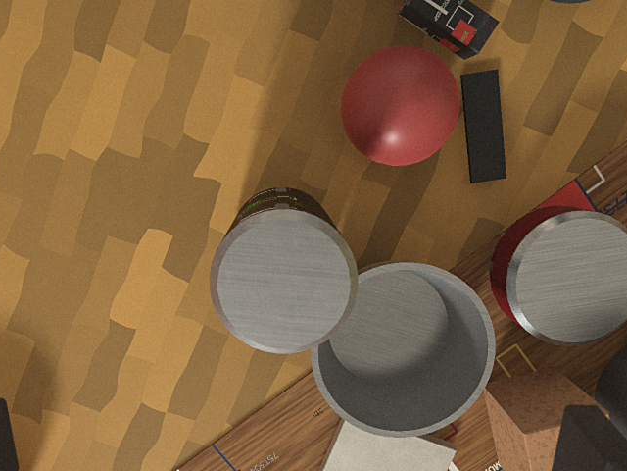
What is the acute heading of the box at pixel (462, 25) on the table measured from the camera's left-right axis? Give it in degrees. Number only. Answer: 33
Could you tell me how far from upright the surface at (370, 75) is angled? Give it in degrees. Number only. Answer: 39
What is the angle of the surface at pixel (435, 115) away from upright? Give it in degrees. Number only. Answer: 65
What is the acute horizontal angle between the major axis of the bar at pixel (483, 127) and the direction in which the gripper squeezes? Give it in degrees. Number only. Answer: 81
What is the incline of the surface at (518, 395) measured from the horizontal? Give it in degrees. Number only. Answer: 90
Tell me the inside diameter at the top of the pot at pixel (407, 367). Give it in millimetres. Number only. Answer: 100
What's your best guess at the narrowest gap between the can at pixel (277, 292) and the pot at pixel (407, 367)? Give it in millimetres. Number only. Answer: 6
